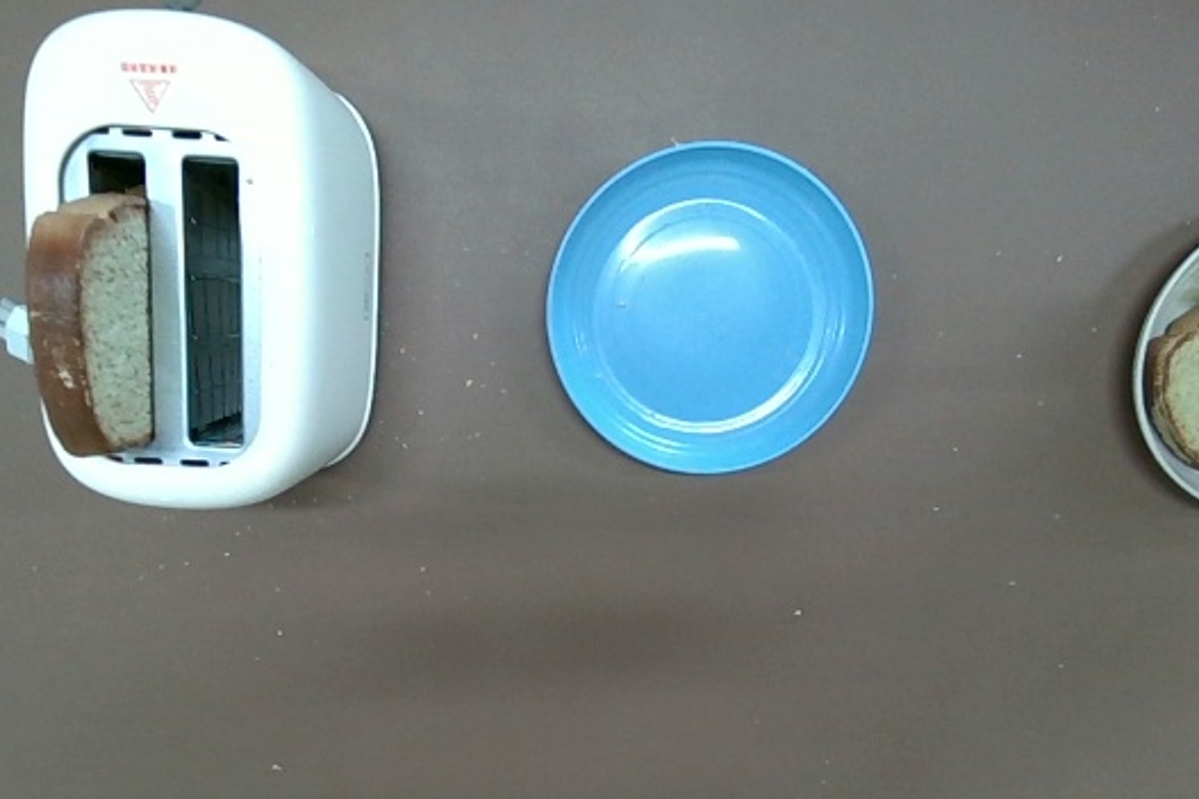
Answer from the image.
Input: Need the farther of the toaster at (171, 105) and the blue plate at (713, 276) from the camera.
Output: the blue plate
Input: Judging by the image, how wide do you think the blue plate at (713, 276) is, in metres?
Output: 0.196 m
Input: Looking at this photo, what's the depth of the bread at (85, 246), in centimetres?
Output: 33.2 cm
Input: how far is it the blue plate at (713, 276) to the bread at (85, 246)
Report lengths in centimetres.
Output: 35.2 cm
